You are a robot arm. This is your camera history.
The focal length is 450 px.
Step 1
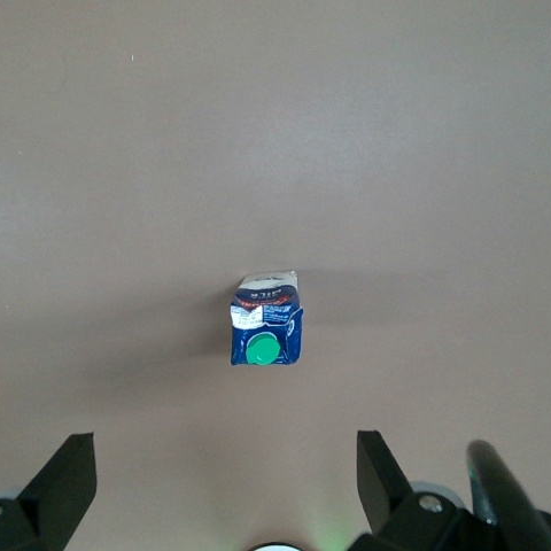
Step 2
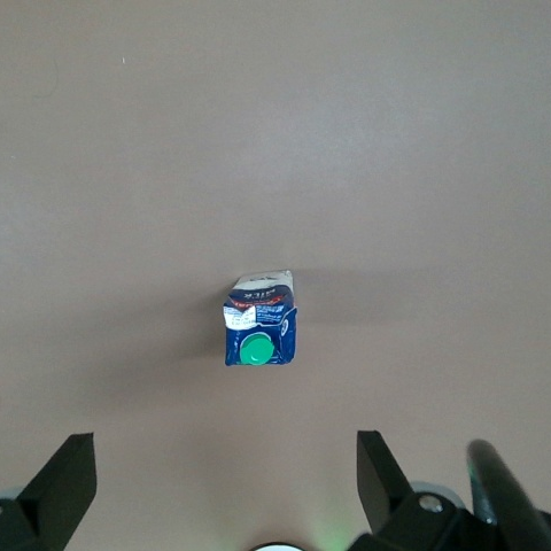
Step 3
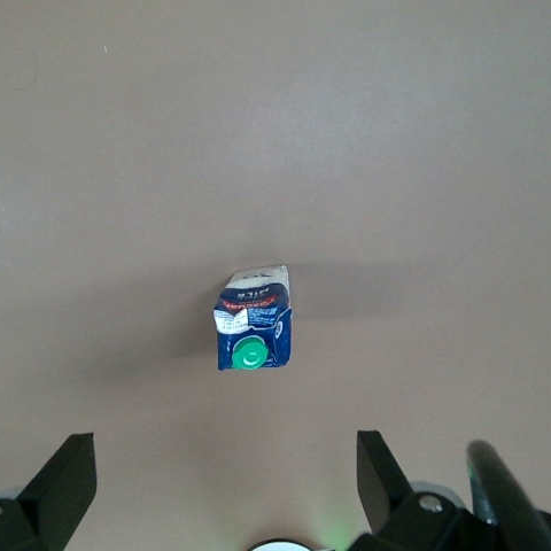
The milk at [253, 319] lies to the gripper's right.
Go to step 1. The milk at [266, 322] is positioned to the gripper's right.
